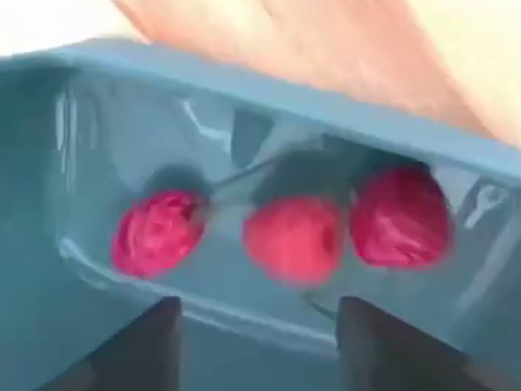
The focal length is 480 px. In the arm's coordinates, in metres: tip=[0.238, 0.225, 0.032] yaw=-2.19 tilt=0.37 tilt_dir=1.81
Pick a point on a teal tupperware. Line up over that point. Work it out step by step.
Teal tupperware: at (241, 214)
Where the gripper would land: (284, 241)
Offset right in the image ~ -0.014 m
Offset up in the image ~ -0.003 m
Image right, in the arm's axes = (cos(yaw), sin(yaw)) = (cos(-2.19), sin(-2.19)) = (-0.580, -0.814)
Image up, in the arm's axes = (-sin(yaw), cos(yaw)) = (0.814, -0.580)
Move = offset right * image right + offset up * image up = -0.014 * (-0.580, -0.814) + (-0.003) * (0.814, -0.580) = (0.006, 0.013) m
Target = tip + move = (0.238, 0.225) + (0.006, 0.013) = (0.244, 0.238) m
Length of the move = sqrt(0.006**2 + 0.013**2) = 0.014 m
Lined up before the move (within 0.02 m)? 0.014 < 0.02, so yes
